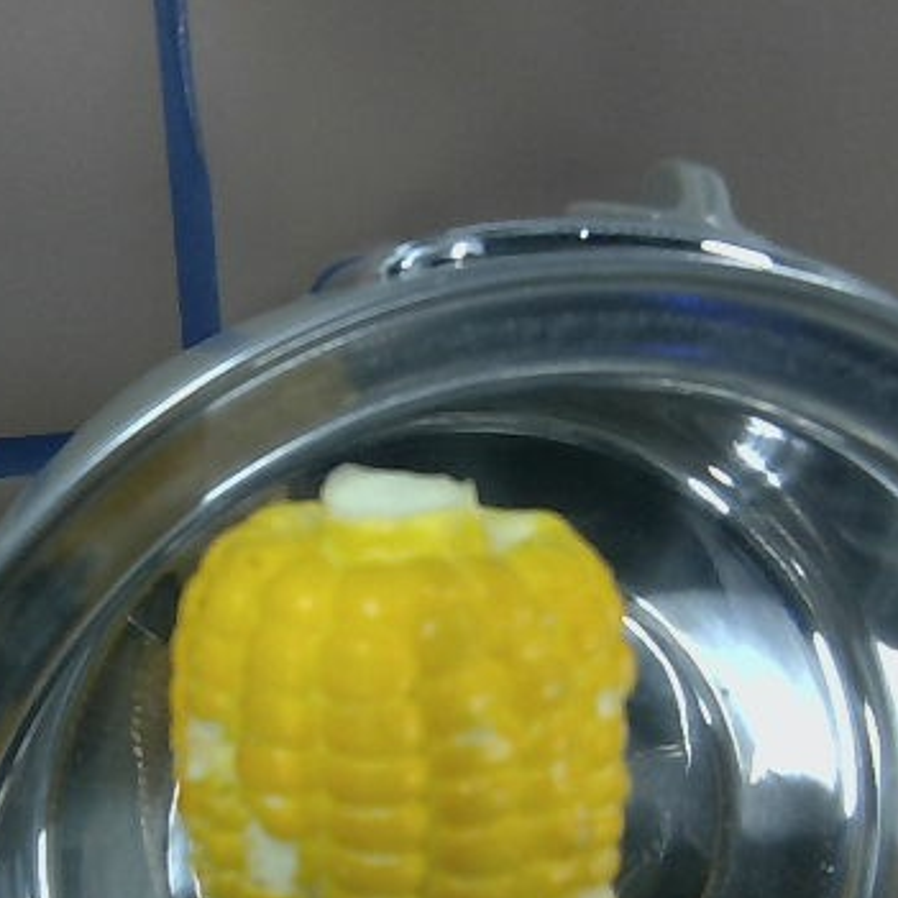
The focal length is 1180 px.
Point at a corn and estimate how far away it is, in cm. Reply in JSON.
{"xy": [402, 658], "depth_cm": 11.8}
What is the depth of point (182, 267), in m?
0.285
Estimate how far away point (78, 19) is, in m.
0.276
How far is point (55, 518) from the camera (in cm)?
15.3
